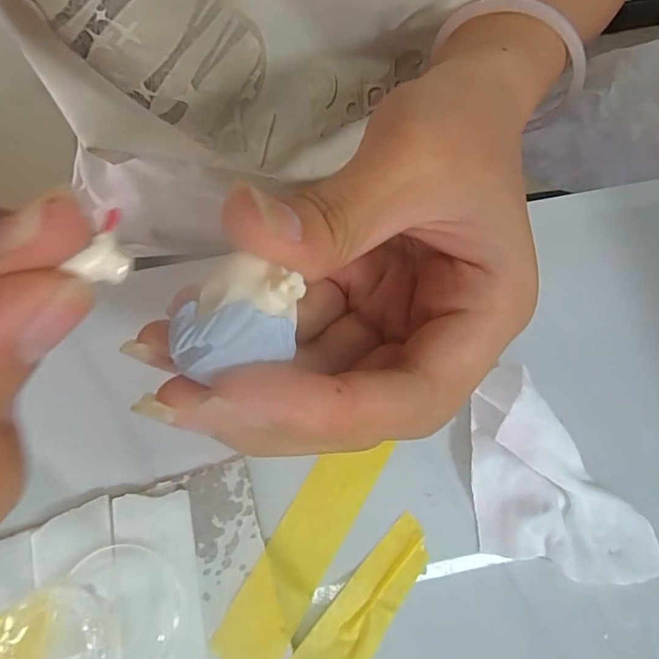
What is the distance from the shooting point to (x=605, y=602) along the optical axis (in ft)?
0.47

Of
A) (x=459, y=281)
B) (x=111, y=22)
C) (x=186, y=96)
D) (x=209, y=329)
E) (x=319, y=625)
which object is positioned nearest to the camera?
(x=209, y=329)

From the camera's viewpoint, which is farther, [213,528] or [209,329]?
[213,528]

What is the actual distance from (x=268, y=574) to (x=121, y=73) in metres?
0.21

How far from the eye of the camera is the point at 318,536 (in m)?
0.15

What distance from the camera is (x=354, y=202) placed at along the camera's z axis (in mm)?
103

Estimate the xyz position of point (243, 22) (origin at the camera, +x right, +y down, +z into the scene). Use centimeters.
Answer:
(-3.5, -12.4, 19.6)

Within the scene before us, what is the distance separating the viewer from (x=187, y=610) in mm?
144

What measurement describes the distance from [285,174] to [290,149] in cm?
1.4

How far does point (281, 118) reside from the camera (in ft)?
0.83

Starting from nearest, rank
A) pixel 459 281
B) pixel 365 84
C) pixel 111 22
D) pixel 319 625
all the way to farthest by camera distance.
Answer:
pixel 459 281, pixel 319 625, pixel 111 22, pixel 365 84

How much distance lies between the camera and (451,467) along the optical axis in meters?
0.16

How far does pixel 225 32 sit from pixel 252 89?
0.03 m

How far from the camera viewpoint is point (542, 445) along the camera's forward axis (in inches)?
5.68

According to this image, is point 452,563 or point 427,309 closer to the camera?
point 427,309

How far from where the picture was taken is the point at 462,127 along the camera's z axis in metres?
0.11

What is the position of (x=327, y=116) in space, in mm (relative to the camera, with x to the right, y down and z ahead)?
(-1, -115, 260)

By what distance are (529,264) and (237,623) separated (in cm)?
12.9

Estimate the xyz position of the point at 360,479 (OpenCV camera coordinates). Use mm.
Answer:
(10, 48, 159)

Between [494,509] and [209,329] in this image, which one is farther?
[494,509]

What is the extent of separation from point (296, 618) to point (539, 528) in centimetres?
7.6

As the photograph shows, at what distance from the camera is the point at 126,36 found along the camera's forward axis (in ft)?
0.63
